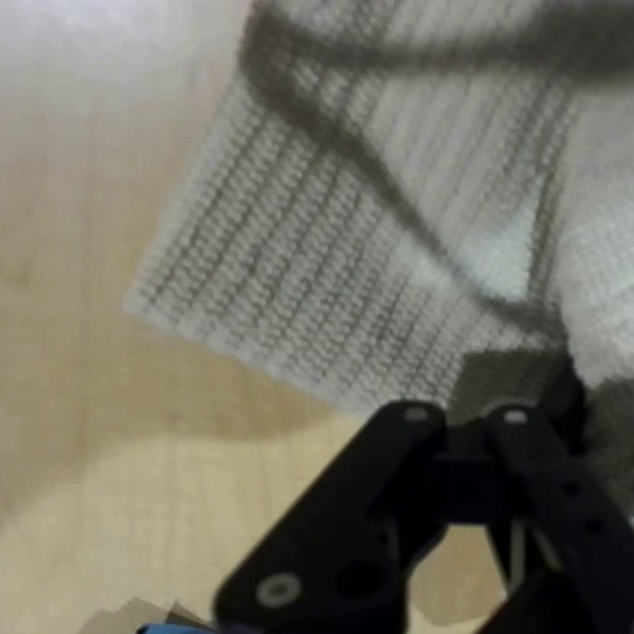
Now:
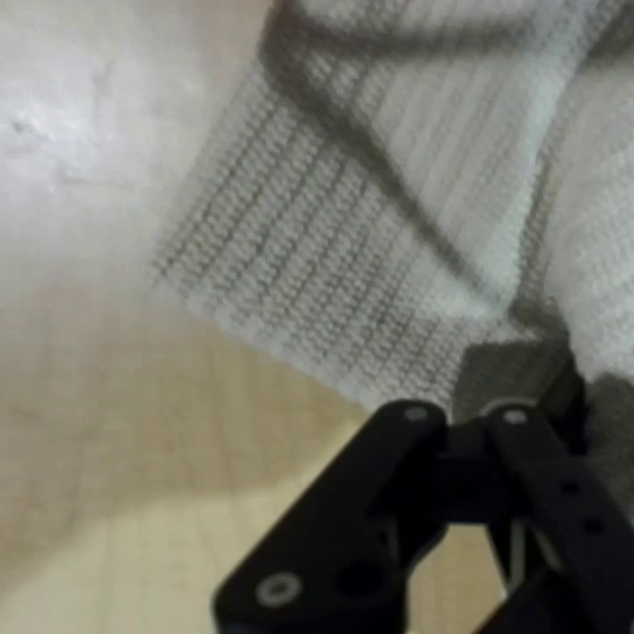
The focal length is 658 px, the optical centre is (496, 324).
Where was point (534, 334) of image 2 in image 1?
moved
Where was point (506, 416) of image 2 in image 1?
on the gripper
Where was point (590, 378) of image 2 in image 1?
moved
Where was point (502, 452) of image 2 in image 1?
on the gripper
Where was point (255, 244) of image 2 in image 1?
moved
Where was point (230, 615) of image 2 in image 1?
on the gripper
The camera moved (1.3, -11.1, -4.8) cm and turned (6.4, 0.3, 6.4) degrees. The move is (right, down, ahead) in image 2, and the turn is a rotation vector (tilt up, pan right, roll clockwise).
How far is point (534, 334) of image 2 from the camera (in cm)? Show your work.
Match in image 1: it moved, so can't triangulate
Depth ≈ 16.2 cm
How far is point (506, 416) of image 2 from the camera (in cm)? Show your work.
Match in image 1: it moves with the camera, so can't triangulate
Depth ≈ 12.3 cm
